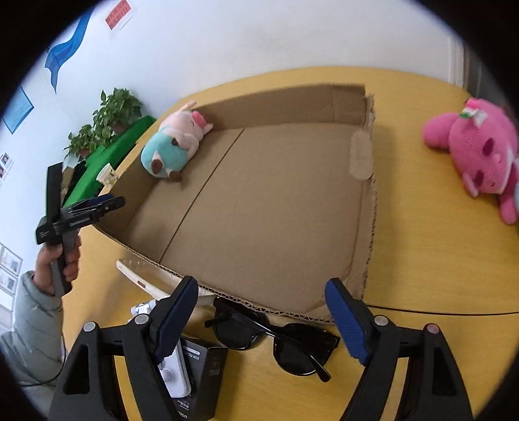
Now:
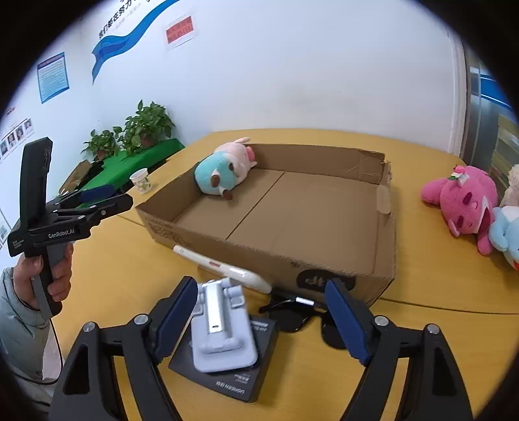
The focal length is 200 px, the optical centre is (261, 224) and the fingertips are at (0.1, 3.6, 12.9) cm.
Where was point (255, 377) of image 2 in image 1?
[194, 405]
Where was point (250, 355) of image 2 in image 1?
[181, 388]
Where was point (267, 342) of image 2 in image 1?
[201, 370]
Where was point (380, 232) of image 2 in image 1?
[363, 201]
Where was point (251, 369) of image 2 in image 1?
[189, 397]
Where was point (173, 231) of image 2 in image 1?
[123, 235]
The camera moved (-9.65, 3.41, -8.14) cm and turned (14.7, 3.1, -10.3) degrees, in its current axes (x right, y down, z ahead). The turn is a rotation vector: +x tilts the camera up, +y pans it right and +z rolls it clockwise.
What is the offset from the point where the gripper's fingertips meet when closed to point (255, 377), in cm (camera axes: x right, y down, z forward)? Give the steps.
Same point in image 1: (194, 405)
Lens distortion: too large to triangulate
Depth ≈ 15.3 cm
Right of the camera ≈ -0.5 cm
Down from the camera ≈ 14.9 cm
Offset = (right, down, depth) − fingertips = (-0.5, 14.9, 15.3) − (0.1, 3.6, 12.9) = (-0.6, 11.3, 2.4) cm
Between the fingers? no
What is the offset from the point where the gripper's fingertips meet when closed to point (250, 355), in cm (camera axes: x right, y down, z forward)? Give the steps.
Same point in image 1: (181, 388)
Lens distortion: too large to triangulate
Depth ≈ 16.2 cm
Right of the camera ≈ -1.0 cm
Down from the camera ≈ 12.7 cm
Offset = (right, down, depth) − fingertips = (-1.0, 12.7, 16.2) − (0.1, 3.6, 12.9) = (-1.1, 9.1, 3.3) cm
Between the fingers? no
